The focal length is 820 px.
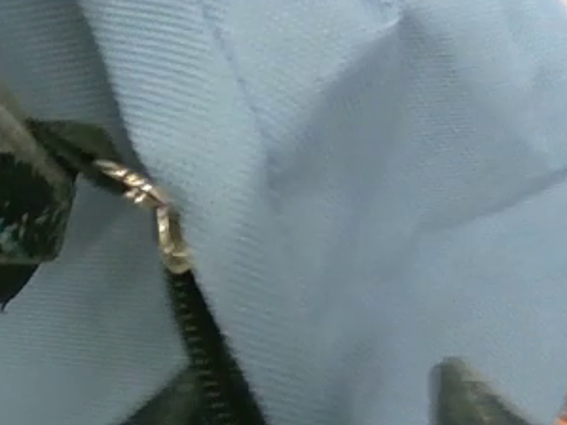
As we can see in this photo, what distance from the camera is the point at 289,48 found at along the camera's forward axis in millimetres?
116

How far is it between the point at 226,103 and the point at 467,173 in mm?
56

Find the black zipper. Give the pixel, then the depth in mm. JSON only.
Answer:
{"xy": [237, 422], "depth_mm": 121}

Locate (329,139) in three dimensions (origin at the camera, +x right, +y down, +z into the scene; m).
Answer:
(0.007, -0.010, 0.121)

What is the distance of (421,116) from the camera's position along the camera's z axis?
5.43 inches

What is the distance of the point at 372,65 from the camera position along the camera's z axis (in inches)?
4.90

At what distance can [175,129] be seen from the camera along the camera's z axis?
0.11 m

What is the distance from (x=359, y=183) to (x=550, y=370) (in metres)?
0.08

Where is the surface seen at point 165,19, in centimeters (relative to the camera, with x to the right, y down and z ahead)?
(-1.6, -2.6, 11.5)

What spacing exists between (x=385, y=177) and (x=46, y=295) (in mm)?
79

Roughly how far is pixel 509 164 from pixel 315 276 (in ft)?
0.17

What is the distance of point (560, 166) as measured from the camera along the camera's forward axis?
162mm

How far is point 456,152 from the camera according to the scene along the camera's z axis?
0.15 m

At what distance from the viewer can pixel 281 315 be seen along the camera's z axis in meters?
0.12

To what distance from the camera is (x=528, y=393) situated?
17.8 cm
